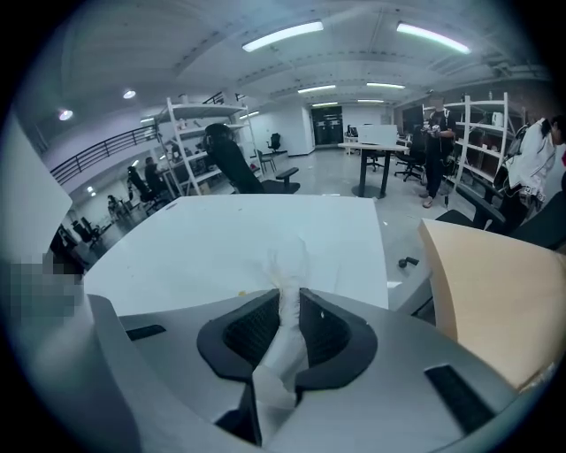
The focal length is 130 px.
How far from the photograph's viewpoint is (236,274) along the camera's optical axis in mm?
151

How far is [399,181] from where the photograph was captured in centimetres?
213.0

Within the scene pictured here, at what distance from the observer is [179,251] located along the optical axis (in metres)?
0.204

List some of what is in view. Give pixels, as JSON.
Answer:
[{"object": "tissue", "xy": [286, 302]}]

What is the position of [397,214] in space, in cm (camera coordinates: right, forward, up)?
(131.8, 138.1, 13.7)

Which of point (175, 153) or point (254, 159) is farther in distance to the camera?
point (254, 159)

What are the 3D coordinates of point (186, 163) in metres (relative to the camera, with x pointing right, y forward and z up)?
(-1.528, 1.570, 0.919)

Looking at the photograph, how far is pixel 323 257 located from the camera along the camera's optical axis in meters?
0.155

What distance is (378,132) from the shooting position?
121.8 cm

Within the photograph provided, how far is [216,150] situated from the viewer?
775mm

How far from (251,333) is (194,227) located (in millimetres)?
285

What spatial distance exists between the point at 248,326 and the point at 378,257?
149 millimetres

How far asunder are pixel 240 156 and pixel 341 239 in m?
0.832

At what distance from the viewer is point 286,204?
0.281 m

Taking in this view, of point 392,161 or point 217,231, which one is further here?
point 392,161

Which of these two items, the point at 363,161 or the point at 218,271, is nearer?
the point at 218,271

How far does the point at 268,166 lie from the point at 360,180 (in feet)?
11.746

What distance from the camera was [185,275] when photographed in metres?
0.157
